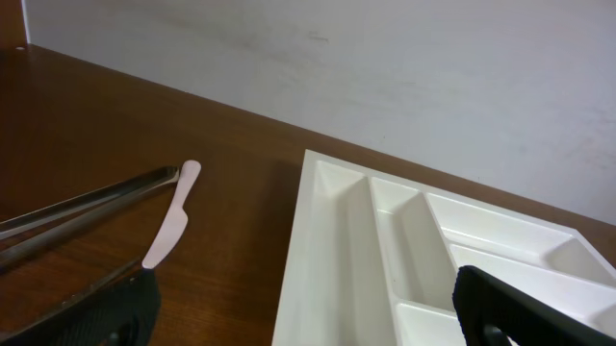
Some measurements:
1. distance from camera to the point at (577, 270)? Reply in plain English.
The distance from the camera to the point at (577, 270) comes out to 43.8 cm.
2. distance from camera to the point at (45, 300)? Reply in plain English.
The distance from the camera to the point at (45, 300) comes out to 22.6 cm.
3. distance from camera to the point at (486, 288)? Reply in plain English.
The distance from the camera to the point at (486, 288) comes out to 7.9 cm.
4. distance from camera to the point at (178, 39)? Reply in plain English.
The distance from the camera to the point at (178, 39) comes out to 57.5 cm.
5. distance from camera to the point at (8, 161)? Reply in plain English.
The distance from the camera to the point at (8, 161) comes out to 32.7 cm.
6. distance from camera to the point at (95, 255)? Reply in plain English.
The distance from the camera to the point at (95, 255) comes out to 26.7 cm.
